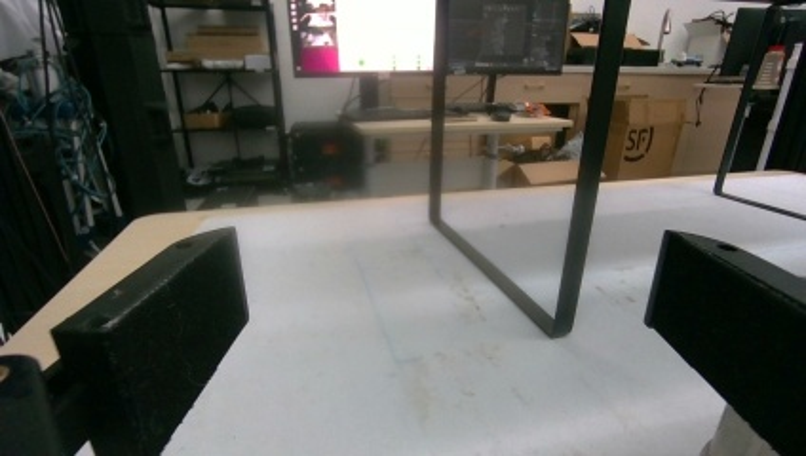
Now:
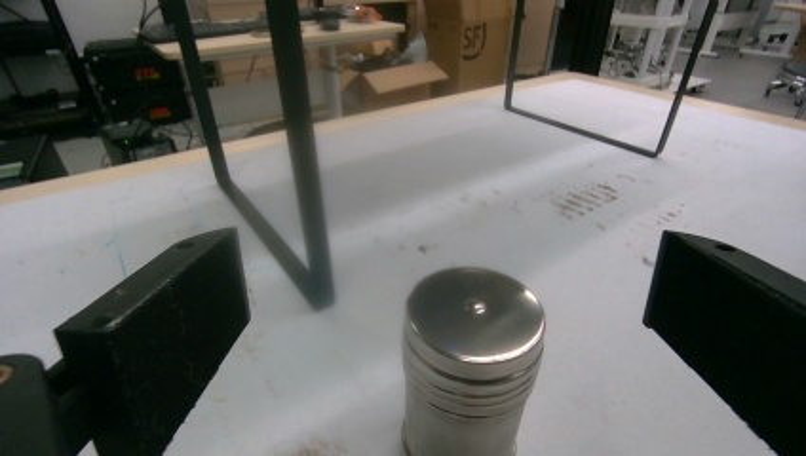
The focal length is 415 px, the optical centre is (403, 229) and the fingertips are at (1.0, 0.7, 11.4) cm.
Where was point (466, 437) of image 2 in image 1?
out of view
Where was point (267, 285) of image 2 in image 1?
[493, 307]
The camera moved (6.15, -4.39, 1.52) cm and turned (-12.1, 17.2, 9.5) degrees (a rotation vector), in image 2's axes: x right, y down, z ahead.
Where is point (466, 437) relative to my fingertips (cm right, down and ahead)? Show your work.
Same point in image 1: out of view, so can't triangulate
Depth ≈ 12.2 cm
Right of the camera = (x - centre x) * depth / focal length = (466 - 403) * 12.2 / 415 = 1.9 cm
Down from the camera = (y - centre y) * depth / focal length = (437 - 229) * 12.2 / 415 = 6.1 cm
Offset = (right, down, depth) - fingertips = (1.9, 6.1, 12.2) - (1.0, 0.7, 11.4) = (0.9, 5.4, 0.8) cm
Would closing now pinch that exact spot? no
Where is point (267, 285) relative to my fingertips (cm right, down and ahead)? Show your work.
Same point in image 1: (493, 307)
Lens distortion: small
Corrected for the turn = (493, 307) rotated by (12.1, -17.2, -9.5) degrees = (371, 212)
Disparity in x = 371 - 267 = 104 px
Pixels from centre = 371 - 403 = -32 px
Depth = (focal length * move right - pixels from centre * move ahead) / disparity = (415 * 6.15 - (-32) * 1.52) / 104 = (2552.25 - (-48.64)) / 104 = 2600.89 / 104 = 25.0 cm
Right of the camera = (x - centre x) * depth / focal length = (267 - 403) * 25.0 / 415 = -8.2 cm
Down from the camera = (y - centre y) * depth / focal length = (285 - 229) * 25.0 / 415 = 3.4 cm
Offset = (right, down, depth) - fingertips = (-8.2, 3.4, 25.0) - (1.0, 0.7, 11.4) = (-9.2, 2.7, 13.6) cm
Would closing now pinch that exact spot? no
